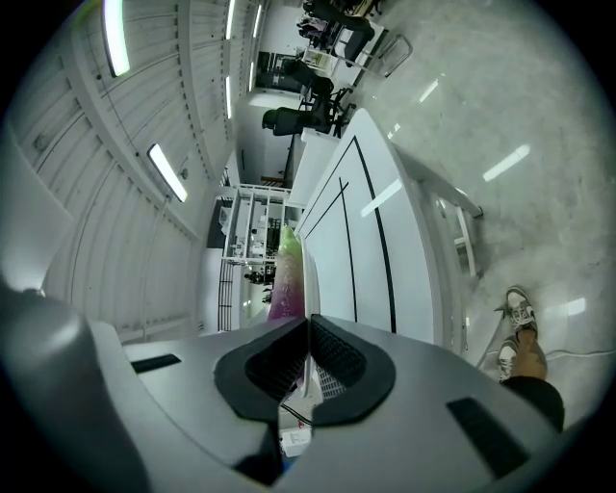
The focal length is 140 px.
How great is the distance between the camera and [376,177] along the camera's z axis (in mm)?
163

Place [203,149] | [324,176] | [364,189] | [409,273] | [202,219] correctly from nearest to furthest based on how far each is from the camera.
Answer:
[409,273] → [364,189] → [324,176] → [203,149] → [202,219]

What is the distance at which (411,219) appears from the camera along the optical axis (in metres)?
0.12

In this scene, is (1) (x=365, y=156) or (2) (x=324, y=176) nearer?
(1) (x=365, y=156)

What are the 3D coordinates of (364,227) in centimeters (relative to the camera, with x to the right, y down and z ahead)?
(7.3, -2.6, 19.0)

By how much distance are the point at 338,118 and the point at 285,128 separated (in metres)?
0.73

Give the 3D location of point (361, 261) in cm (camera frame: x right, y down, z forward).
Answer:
(7.1, 2.0, 19.6)

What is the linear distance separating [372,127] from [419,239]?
0.556ft

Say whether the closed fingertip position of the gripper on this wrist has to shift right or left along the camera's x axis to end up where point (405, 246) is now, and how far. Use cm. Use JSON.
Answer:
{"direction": "right", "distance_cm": 9.8}

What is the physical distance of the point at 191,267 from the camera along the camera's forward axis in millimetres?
2806

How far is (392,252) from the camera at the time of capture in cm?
14.3

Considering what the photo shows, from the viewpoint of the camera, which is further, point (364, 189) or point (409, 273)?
point (364, 189)

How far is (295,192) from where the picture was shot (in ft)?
1.61

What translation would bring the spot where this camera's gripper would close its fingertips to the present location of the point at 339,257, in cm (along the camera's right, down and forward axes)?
(5.9, -3.4, 15.4)

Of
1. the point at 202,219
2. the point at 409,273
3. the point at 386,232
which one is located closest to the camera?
the point at 409,273

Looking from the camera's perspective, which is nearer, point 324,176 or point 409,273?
point 409,273

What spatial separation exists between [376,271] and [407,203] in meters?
0.08

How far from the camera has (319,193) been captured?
1.245ft

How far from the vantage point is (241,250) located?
288.2cm

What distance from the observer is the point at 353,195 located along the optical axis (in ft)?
0.70

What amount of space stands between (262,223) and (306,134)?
3.08 meters

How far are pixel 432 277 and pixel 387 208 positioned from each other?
0.09m

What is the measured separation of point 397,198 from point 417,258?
6.4 cm

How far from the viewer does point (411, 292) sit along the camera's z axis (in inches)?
4.58

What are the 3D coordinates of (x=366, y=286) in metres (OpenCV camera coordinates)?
(0.073, 0.052, 0.182)

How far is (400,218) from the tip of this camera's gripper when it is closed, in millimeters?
130
